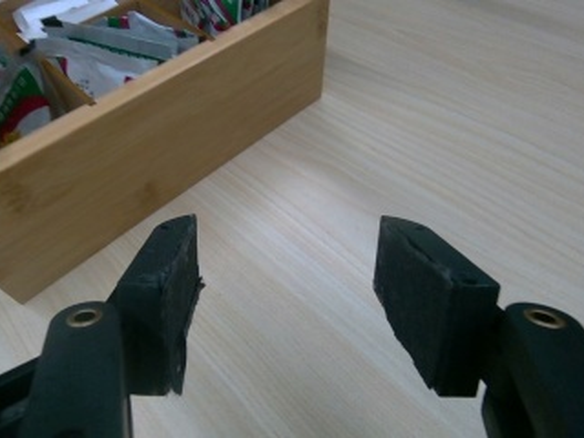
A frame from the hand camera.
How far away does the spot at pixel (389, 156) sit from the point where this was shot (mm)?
255 mm
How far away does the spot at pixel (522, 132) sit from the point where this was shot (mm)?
269 mm
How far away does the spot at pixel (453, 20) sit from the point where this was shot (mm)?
355 mm
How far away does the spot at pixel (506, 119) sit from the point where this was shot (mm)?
277 mm
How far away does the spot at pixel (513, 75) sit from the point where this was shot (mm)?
307 mm
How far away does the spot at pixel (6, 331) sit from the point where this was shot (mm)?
178 mm
